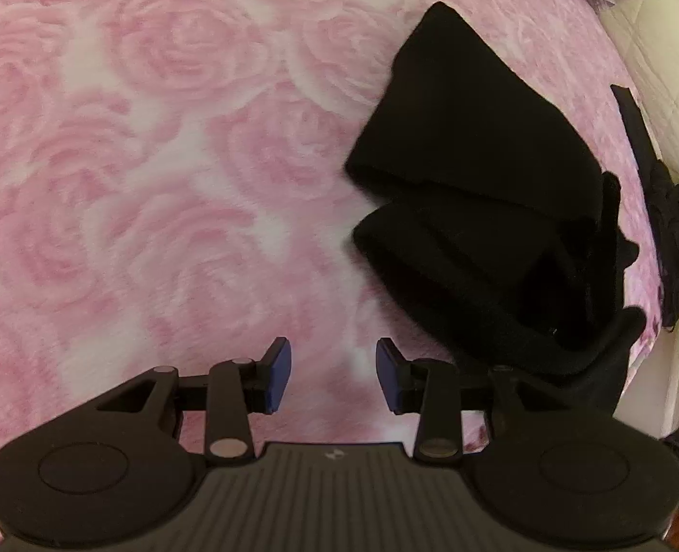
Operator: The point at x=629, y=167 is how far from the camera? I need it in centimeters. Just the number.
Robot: 46.5
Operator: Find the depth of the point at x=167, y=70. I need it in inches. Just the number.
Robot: 7.3
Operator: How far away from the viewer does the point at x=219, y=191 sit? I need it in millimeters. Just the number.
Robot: 198
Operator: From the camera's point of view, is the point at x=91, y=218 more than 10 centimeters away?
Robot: yes
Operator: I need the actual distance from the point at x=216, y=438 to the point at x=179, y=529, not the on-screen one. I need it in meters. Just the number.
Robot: 0.026
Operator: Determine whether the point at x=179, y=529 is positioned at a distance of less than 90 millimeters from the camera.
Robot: yes
